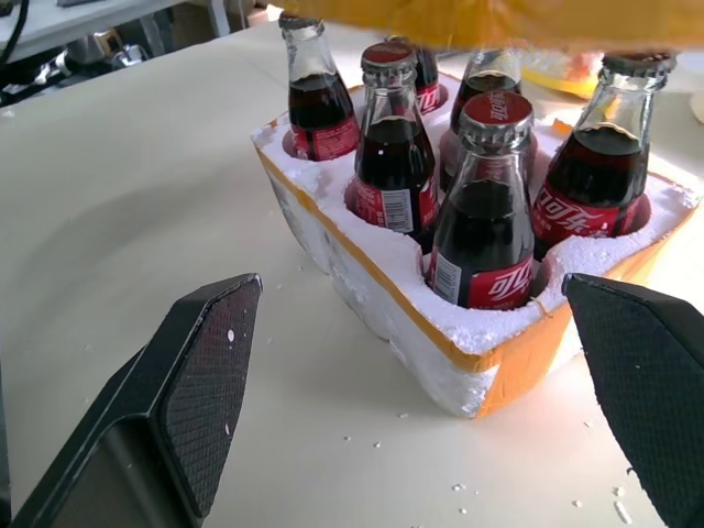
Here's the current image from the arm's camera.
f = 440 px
Prompt: distance camera the crate @ column 440, row 363
Response: 21.6 centimeters

Prompt: In three-dimensional space, how far apart are pixel column 604, row 180 and pixel column 458, row 381?
Response: 11.8 centimeters

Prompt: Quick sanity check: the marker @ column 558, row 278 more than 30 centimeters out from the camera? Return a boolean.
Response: I can't answer that: there isn't a marker in the photo.

Prompt: What distance is pixel column 102, row 284 from the camera at?
Response: 38.8 centimeters

